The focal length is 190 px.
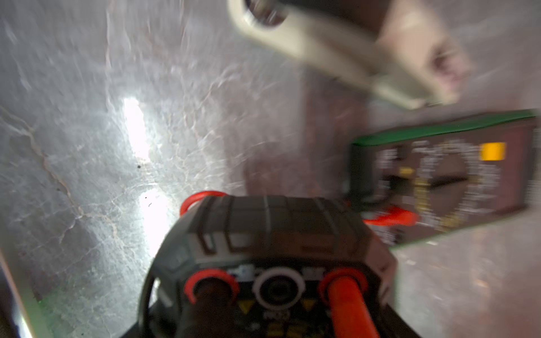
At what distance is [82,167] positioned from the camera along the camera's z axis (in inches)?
4.62

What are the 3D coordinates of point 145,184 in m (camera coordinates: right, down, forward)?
(-0.082, 0.010, 0.127)

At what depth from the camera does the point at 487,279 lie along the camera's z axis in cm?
23.4

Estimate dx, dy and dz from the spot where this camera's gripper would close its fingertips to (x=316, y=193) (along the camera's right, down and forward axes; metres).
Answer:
(0.039, -0.031, 0.061)

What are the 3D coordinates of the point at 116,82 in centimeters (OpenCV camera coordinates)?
(-8.9, -4.7, 11.1)

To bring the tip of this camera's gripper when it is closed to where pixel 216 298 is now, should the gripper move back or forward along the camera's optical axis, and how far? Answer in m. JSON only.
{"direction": "back", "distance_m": 0.043}

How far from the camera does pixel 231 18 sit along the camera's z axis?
115mm

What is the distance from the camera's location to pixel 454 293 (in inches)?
8.95

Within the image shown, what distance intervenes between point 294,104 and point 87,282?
18.8 cm

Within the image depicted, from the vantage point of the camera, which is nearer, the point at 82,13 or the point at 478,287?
the point at 82,13

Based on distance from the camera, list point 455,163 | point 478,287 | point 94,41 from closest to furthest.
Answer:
point 94,41
point 455,163
point 478,287

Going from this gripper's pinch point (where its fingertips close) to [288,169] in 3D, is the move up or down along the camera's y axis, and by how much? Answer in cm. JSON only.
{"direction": "up", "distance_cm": 4.9}

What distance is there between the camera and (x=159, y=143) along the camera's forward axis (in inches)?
4.84

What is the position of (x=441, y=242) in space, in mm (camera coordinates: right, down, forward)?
(183, 74, 201)

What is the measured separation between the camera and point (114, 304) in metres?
0.143

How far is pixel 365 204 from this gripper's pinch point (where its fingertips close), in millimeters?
79

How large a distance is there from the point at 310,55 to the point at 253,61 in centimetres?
3.7

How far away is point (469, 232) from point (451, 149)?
13.8 cm

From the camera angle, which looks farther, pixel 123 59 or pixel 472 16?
pixel 472 16

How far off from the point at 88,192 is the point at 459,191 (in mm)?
259

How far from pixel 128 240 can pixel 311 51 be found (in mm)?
173

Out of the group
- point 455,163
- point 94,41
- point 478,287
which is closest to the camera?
point 94,41

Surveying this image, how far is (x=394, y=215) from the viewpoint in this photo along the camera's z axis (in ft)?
0.404

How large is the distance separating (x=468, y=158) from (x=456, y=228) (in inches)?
1.99

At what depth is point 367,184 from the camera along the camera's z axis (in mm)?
127

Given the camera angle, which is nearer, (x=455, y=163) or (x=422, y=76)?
(x=422, y=76)

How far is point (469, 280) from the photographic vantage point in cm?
22.7
